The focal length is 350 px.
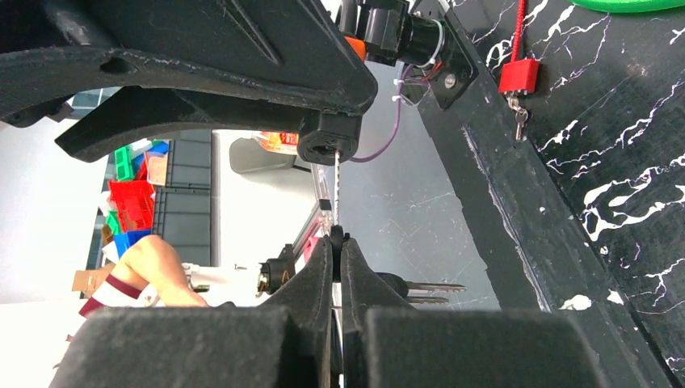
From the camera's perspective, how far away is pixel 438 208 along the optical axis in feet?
1.605

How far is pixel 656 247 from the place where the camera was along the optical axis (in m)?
0.257

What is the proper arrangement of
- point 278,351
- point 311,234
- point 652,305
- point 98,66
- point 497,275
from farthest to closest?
point 311,234, point 497,275, point 652,305, point 98,66, point 278,351

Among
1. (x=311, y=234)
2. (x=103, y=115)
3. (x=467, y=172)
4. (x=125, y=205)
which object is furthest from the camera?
(x=125, y=205)

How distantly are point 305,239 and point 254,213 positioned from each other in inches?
60.68

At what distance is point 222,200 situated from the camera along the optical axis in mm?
2385

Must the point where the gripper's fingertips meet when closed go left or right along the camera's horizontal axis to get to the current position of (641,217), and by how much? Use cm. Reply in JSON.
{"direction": "right", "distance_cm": 23.2}

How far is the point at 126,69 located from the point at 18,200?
282.0cm

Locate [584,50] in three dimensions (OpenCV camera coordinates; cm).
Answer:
(21.7, -13.2, 31.2)

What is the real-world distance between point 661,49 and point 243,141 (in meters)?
2.595

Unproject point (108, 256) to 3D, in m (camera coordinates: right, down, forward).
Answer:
(-1.372, 0.346, 2.031)

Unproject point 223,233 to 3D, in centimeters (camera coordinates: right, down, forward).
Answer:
(-77.2, 23.0, 225.8)

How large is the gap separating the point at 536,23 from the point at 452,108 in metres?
0.138

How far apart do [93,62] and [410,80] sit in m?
0.523

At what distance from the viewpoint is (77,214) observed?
7.267 ft

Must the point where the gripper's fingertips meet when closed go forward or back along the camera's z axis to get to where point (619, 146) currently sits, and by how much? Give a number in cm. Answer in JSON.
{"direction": "forward", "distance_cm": 13.4}

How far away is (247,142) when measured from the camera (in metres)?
2.630

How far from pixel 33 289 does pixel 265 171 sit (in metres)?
1.523

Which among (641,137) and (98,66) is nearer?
(98,66)

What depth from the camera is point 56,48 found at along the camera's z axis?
8.6 centimetres

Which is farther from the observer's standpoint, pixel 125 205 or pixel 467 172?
pixel 125 205

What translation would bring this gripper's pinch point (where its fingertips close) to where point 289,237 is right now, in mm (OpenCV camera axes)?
(-370, 256, 2291)

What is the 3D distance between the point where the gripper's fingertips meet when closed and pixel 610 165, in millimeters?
268

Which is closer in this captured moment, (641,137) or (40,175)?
(641,137)

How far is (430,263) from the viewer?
0.497 m

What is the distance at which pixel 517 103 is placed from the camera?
372 millimetres

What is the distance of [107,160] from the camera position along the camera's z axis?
2.500 meters
